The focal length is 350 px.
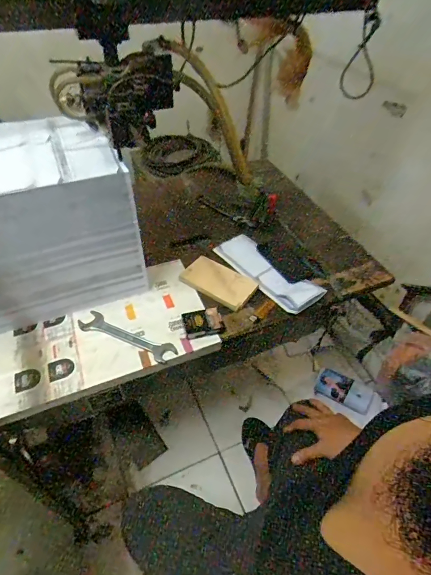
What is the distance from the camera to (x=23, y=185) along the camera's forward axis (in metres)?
0.61

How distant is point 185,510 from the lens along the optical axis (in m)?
0.63

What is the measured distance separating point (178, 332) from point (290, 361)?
60.4 cm

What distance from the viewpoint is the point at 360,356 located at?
1.23 m

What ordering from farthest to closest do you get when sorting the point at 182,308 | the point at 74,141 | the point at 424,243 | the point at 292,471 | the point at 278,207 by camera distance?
the point at 424,243 > the point at 278,207 > the point at 182,308 > the point at 74,141 > the point at 292,471

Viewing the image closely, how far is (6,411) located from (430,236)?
1202 mm

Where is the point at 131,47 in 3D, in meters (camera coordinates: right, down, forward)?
(-0.155, -0.443, 0.653)

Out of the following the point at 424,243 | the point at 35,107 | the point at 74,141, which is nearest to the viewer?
the point at 74,141

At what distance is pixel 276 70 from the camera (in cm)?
97.8

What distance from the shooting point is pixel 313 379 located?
4.039ft

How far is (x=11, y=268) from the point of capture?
690 mm

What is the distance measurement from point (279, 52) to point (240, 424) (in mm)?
1064

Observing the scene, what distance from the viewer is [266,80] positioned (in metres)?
1.10

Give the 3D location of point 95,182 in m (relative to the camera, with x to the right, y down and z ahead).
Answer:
(-0.212, -0.186, 0.627)

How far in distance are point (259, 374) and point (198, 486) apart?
0.40 metres

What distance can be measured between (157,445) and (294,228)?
77.5 cm

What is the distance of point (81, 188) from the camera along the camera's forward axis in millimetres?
630

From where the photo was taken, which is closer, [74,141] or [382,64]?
[74,141]

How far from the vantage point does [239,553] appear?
576 mm

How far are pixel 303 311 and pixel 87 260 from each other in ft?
1.65

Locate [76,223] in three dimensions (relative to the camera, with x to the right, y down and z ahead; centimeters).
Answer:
(-27.0, -12.4, 69.0)

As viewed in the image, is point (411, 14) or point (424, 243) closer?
point (411, 14)
